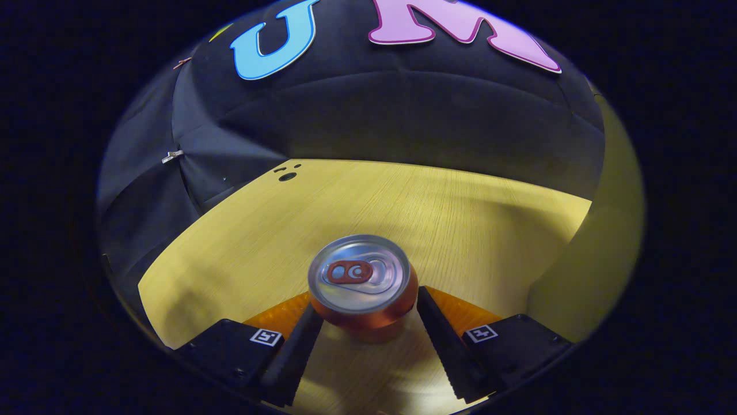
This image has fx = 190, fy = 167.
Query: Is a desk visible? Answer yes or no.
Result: yes
